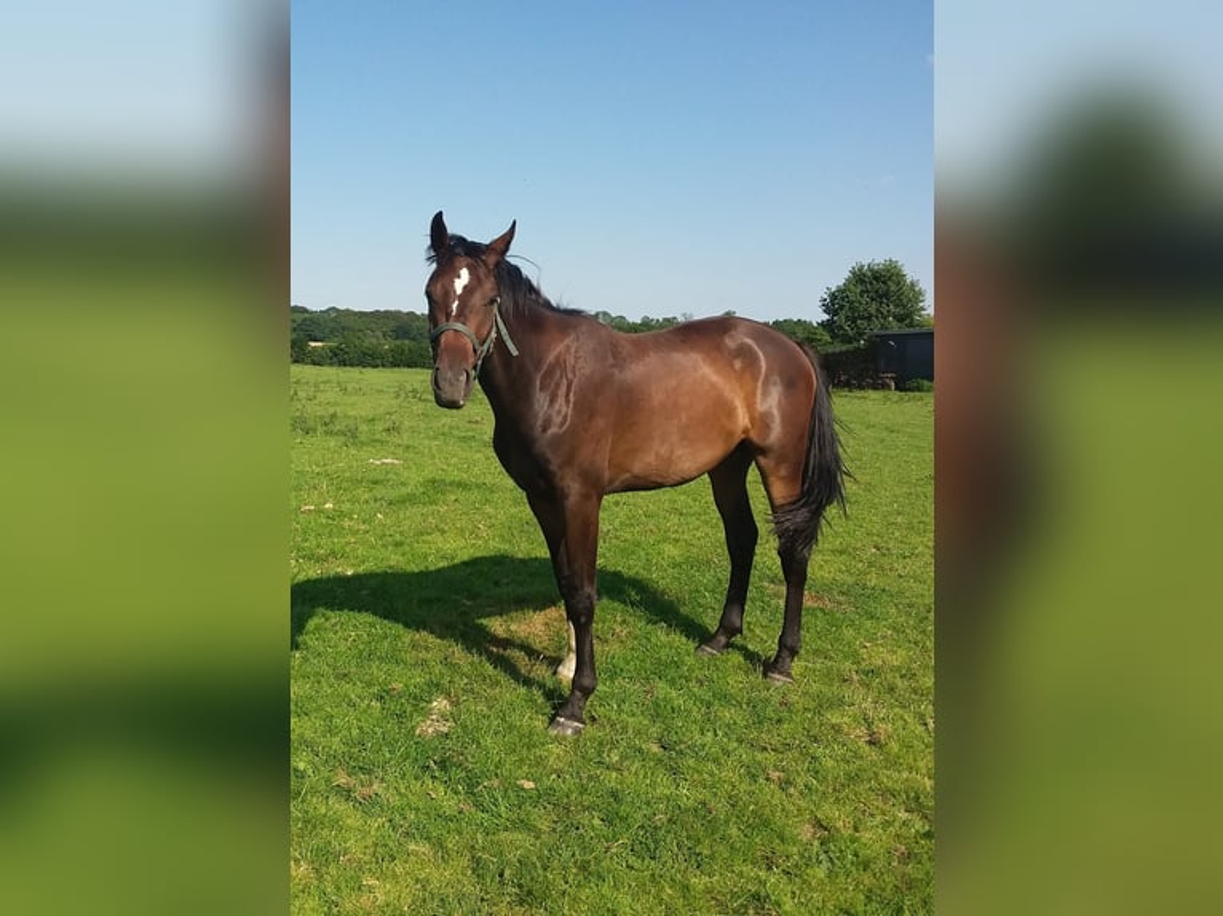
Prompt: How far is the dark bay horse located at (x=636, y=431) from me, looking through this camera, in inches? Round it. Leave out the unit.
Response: 145

